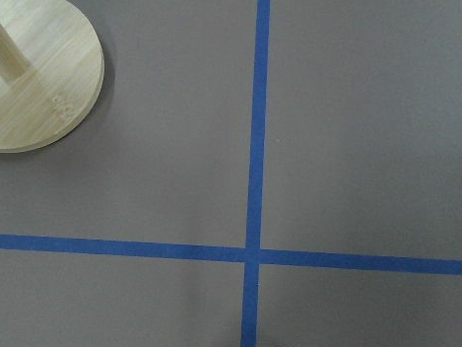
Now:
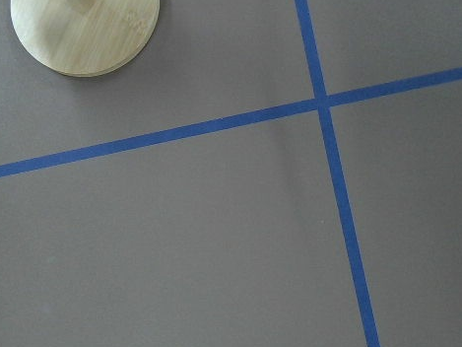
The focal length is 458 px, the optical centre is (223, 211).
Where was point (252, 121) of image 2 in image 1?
[164, 255]
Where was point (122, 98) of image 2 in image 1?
[21, 185]
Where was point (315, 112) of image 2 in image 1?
[241, 265]
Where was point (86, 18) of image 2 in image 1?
[8, 86]
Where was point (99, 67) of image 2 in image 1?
[2, 144]
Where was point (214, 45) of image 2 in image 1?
[146, 156]
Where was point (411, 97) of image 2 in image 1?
[357, 277]
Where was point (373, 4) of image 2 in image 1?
[337, 160]
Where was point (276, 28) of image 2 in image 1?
[222, 156]
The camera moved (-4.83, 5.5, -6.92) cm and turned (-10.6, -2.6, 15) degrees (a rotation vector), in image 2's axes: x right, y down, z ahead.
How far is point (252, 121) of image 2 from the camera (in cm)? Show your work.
Same point in image 1: (164, 255)
Lens distortion: small
With the camera's turn undone = (164, 255) rotated by (10.6, 2.6, -15) degrees = (187, 182)
Parallax in x = 187 - 252 = -65 px
Pixels from centre = 187 - 223 = -36 px
Depth = (focal length * move right - pixels from centre * move ahead) / parallax = (458 * (-4.83) - (-36) * (-6.92)) / (-65) = (-2212.14 - 249.12) / (-65) = -2461.26 / (-65) = 37.9 cm
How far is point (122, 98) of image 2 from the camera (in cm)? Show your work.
Same point in image 1: (21, 185)
Lens distortion: small
With the camera's turn undone = (21, 185) rotated by (10.6, 2.6, -15) degrees = (31, 152)
Parallax in x = 31 - 122 = -91 px
Pixels from centre = 31 - 223 = -192 px
Depth = (focal length * move right - pixels from centre * move ahead) / parallax = (458 * (-4.83) - (-192) * (-6.92)) / (-91) = (-2212.14 - 1328.64) / (-91) = -3540.78 / (-91) = 38.9 cm
